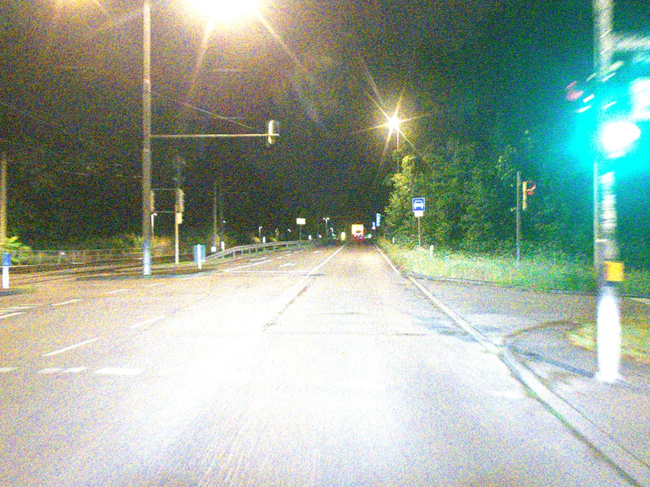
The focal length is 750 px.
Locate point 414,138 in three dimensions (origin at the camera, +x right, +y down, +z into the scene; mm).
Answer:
(6245, -6997, 52759)

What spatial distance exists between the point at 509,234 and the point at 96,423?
83.7ft

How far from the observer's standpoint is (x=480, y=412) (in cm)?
682

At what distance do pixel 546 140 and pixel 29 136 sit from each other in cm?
3727

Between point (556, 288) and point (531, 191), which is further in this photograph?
point (531, 191)

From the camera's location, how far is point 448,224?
115 feet

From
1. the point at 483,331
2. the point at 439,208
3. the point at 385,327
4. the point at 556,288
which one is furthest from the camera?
the point at 439,208

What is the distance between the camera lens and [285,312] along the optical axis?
1589cm

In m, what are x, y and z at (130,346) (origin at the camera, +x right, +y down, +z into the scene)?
(-2.76, 1.39, 10.75)

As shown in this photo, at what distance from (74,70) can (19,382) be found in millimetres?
52149

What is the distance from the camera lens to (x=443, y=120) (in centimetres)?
3809

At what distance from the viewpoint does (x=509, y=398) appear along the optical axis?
24.9 ft

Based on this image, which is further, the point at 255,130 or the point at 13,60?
the point at 13,60

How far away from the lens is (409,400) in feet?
24.0

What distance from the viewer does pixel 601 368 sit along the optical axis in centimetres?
851

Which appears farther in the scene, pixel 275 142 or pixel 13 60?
pixel 13 60

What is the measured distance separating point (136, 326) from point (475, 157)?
22359 mm

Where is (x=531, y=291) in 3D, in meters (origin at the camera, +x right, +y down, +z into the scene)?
(6.32, 1.40, 23.10)

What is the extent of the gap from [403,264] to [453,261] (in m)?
8.16

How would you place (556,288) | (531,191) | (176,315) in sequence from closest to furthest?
(176,315) → (556,288) → (531,191)

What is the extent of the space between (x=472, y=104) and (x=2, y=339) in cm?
2880

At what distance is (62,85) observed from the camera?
57899mm

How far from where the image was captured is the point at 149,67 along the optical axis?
2959 cm
